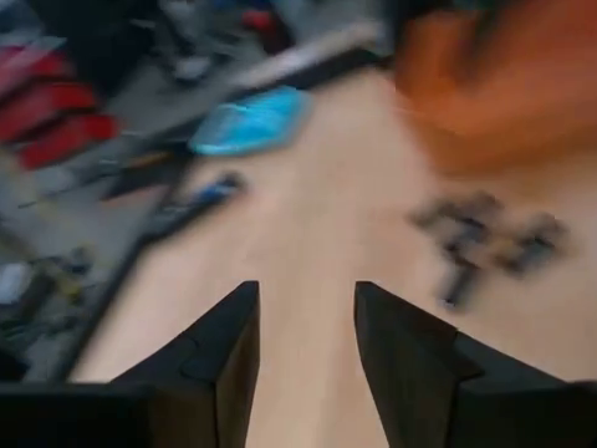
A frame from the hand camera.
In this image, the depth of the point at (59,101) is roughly 369.6 centimetres.
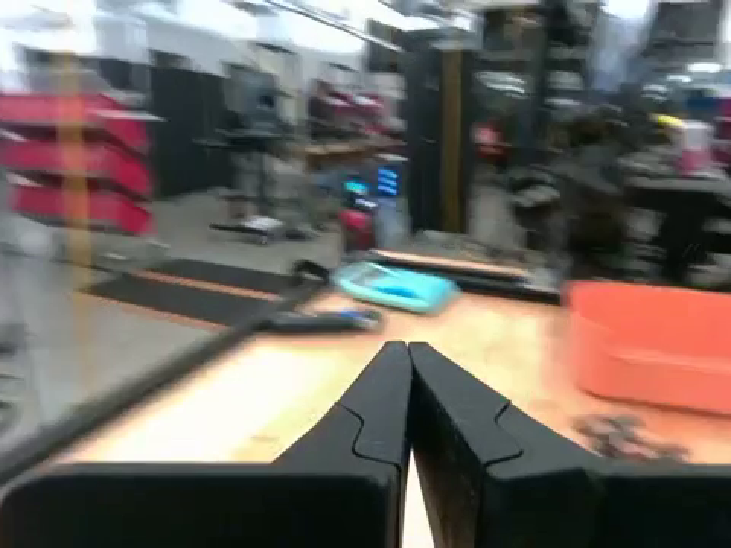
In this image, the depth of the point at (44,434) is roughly 37.9 centimetres.
